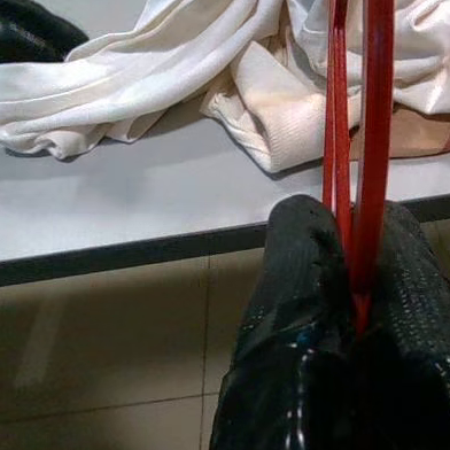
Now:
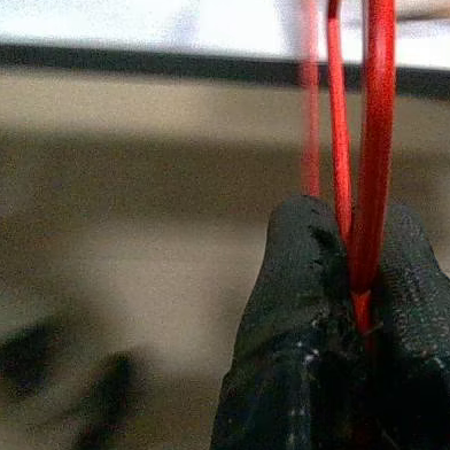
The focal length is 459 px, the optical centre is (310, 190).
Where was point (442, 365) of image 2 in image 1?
on the gripper
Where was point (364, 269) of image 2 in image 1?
on the gripper
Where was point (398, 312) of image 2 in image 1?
on the gripper
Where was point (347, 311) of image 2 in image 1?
on the gripper
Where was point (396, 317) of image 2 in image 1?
on the gripper
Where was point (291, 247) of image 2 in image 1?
on the gripper
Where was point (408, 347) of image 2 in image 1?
on the gripper
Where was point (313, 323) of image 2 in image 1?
on the gripper
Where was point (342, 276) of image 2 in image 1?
on the gripper
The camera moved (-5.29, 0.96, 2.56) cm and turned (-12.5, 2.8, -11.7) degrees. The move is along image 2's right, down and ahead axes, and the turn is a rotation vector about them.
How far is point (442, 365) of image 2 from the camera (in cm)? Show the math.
Match in image 1: it moves with the camera, so can't triangulate
Estimated depth ≈ 5.5 cm
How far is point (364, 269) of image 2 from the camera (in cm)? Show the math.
Match in image 1: it moves with the camera, so can't triangulate
Estimated depth ≈ 6.7 cm
